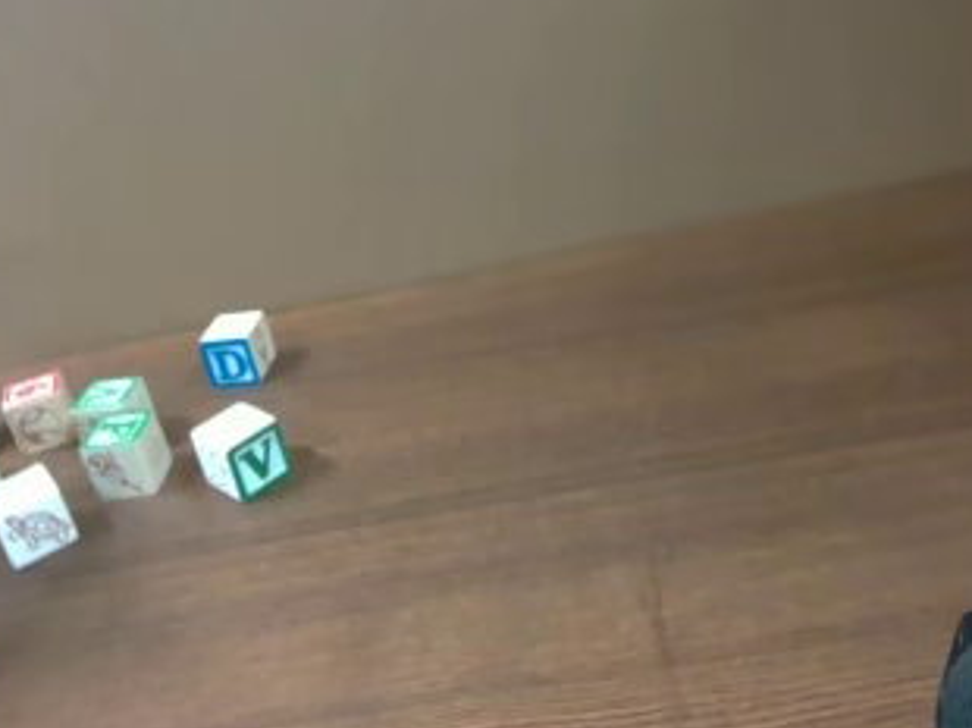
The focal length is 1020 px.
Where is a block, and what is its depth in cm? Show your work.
Position in the image: (243, 444)
Edge pixels: (203, 475), (281, 429)
Apparent size = √((281 − 203)² + (475 − 429)²) = 91 px
Physical size ≈ 4.2 cm
Depth = focal length × physical size / apparent size = 1020 × 4.2 / 91 = 47.1 cm
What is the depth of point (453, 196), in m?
0.611
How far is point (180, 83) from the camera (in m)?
0.575
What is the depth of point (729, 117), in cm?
59.7
